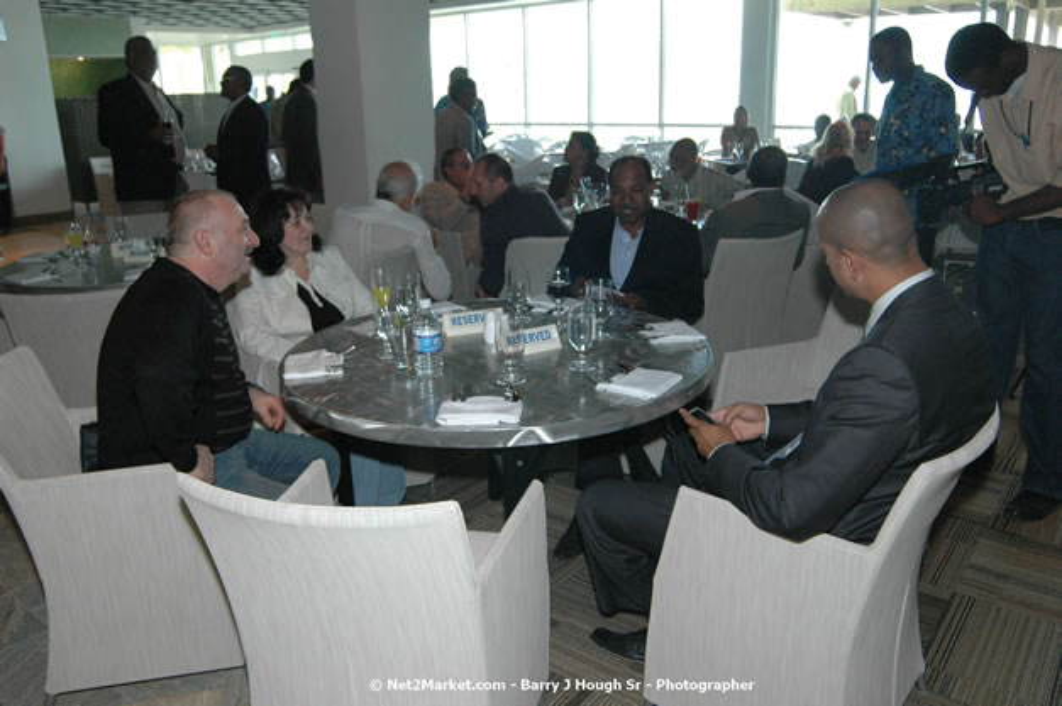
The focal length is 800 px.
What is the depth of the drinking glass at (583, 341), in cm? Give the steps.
Opposite edges: (581, 302), (584, 372)
True size ≈ 21.4 cm
Apparent size = √((584 - 581)² + (372 - 302)²) = 70 px
Distance from the camera = focal length × true size / apparent size = 800 × 21.4 / 70 = 244.6 cm
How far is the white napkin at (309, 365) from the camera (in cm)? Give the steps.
Opposite edges: (283, 367), (344, 361)
True size ≈ 19.3 cm
Apparent size = √((344 - 283)² + (367 - 361)²) = 61 px
Distance from the camera = focal length × true size / apparent size = 800 × 19.3 / 61 = 253.1 cm
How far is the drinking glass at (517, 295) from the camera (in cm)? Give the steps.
Opposite edges: (517, 273), (520, 319)
True size ≈ 17.5 cm
Apparent size = √((520 - 517)² + (319 - 273)²) = 46 px
Distance from the camera = focal length × true size / apparent size = 800 × 17.5 / 46 = 304.3 cm
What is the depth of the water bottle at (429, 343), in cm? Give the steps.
Opposite edges: (427, 309), (430, 376)
True size ≈ 20.7 cm
Apparent size = √((430 - 427)² + (376 - 309)²) = 67 px
Distance from the camera = focal length × true size / apparent size = 800 × 20.7 / 67 = 247.2 cm
